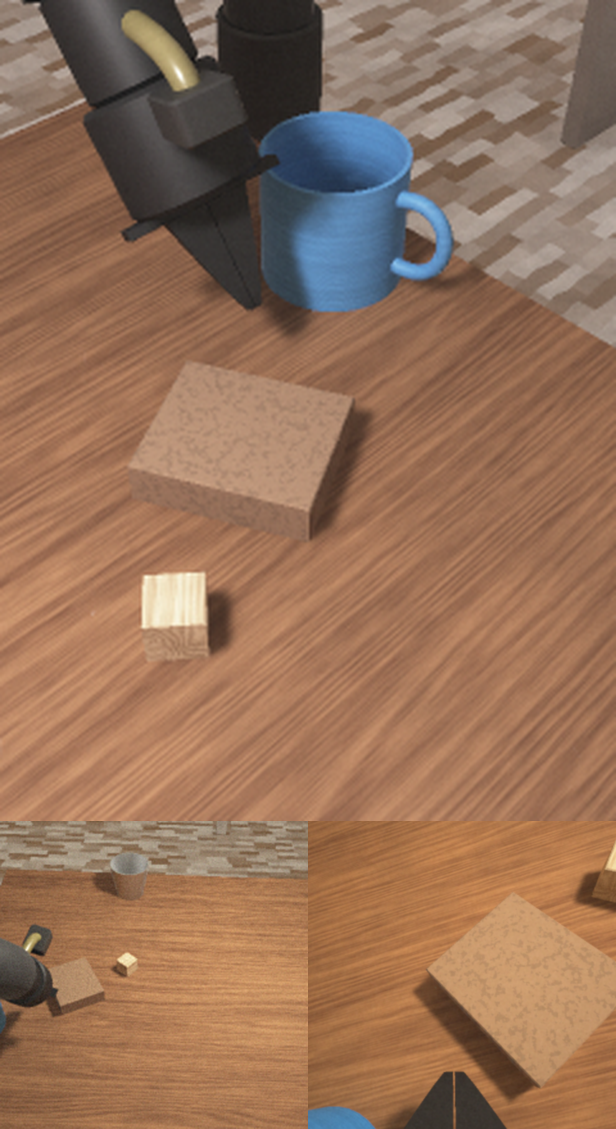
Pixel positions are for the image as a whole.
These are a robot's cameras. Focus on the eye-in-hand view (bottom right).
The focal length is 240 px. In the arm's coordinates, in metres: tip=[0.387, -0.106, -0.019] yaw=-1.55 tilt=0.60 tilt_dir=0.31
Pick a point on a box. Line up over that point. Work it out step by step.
Box: at (531, 986)
Where the gripper would land, going straight down: (469, 1074)
Gap right in the image ≈ 0.043 m
Gap up in the image ≈ 0.048 m
Image right, in the arm's axes = (cos(yaw), sin(yaw)) = (cos(-1.55), sin(-1.55)) = (0.021, -1.000)
Image up, in the arm's axes = (-sin(yaw), cos(yaw)) = (1.000, 0.021)
Move = gap right × image right + gap up × image up = 0.043 × (0.021, -1.000) + 0.048 × (1.000, 0.021) = (0.049, -0.042) m
Target = tip + move = (0.387, -0.106) + (0.049, -0.042) = (0.436, -0.148) m
Length of the move = √(0.049² + (-0.042)²) = 0.065 m
Lined up to begin with (within 0.02 m)? 0.065 ≥ 0.02, so no
